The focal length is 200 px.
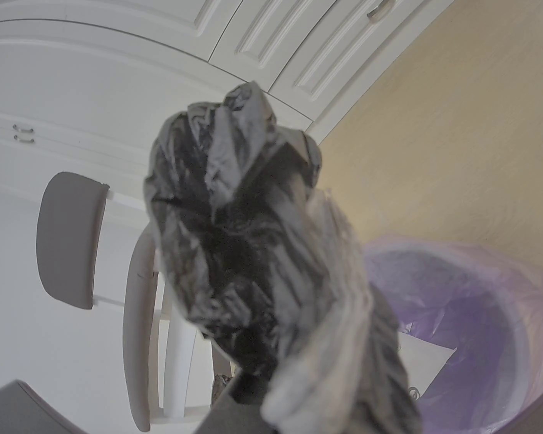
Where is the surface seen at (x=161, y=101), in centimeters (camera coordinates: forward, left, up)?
(48.8, 31.8, 32.8)

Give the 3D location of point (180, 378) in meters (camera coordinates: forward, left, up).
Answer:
(0.245, 0.149, -0.251)

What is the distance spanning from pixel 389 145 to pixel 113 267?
4.193 ft

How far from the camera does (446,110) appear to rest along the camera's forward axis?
316 mm

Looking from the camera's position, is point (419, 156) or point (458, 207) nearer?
point (458, 207)

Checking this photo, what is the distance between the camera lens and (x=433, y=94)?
345mm

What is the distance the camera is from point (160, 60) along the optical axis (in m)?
0.40

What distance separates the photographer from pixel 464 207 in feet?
0.88

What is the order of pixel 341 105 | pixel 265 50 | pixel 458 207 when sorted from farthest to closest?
pixel 341 105, pixel 265 50, pixel 458 207

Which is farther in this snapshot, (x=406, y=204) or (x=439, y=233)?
(x=406, y=204)

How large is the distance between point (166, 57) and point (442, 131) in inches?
26.77

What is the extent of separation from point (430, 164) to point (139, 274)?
53.2cm

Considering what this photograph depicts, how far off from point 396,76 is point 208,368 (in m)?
1.41

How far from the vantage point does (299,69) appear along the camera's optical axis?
1.567 ft

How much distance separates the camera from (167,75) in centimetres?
43.6

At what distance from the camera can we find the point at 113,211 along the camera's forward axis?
0.77m

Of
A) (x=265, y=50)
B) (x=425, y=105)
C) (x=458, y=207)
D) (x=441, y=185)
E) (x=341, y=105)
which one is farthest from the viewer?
(x=341, y=105)

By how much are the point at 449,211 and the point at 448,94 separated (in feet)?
0.93

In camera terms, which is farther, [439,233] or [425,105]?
[425,105]

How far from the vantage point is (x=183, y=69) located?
1.423ft

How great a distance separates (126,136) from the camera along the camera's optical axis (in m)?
0.54

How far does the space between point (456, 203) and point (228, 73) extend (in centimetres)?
61.1

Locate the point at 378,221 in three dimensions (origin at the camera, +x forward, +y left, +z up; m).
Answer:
(0.427, -0.250, -0.010)
